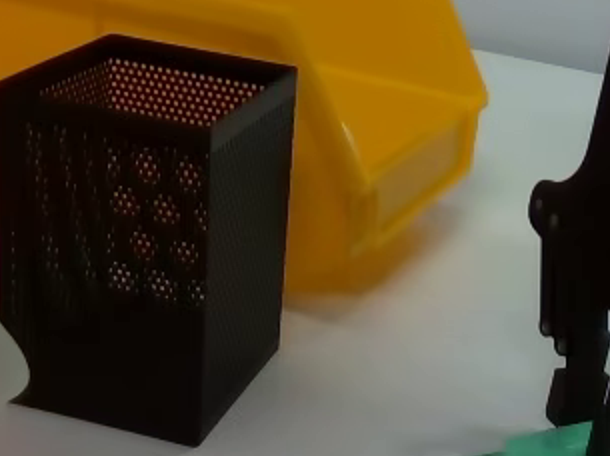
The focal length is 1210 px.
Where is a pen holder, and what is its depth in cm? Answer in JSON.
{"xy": [143, 153], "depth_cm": 35.8}
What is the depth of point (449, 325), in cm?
48.7
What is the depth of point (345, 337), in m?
0.468
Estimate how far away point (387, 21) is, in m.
0.572
